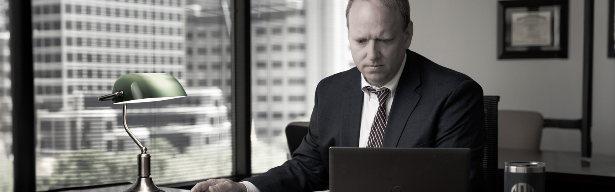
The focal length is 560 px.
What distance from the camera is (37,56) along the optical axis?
9.45 ft

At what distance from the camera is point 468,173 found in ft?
3.32

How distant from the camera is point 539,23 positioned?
4.02 metres

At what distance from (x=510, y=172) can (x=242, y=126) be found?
2960 mm

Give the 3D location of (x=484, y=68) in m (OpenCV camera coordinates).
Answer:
(1.35, -0.21, 4.28)

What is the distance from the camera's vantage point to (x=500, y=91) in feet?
13.8

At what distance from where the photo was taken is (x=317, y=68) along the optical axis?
167 inches

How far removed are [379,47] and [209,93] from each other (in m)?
2.25

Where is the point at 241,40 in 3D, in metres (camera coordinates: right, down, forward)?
(-0.44, -0.37, 3.78)

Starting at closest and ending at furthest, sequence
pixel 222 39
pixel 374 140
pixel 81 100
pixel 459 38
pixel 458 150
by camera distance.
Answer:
pixel 458 150
pixel 374 140
pixel 81 100
pixel 222 39
pixel 459 38

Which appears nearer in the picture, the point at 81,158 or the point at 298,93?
the point at 81,158

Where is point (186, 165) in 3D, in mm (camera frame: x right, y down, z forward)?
(-745, 427, 3506)

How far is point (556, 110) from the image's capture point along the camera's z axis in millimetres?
3968

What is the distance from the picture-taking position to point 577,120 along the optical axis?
3729 mm

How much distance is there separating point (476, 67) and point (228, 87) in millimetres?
1927

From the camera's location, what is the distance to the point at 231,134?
376 cm

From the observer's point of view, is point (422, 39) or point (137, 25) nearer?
point (137, 25)

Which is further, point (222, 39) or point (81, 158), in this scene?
point (222, 39)

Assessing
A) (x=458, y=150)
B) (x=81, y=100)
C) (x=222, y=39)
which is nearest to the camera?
(x=458, y=150)

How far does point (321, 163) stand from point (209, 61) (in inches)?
82.1

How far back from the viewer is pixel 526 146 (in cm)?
307

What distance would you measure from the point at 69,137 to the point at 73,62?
394 millimetres

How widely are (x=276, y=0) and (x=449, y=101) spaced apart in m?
2.62
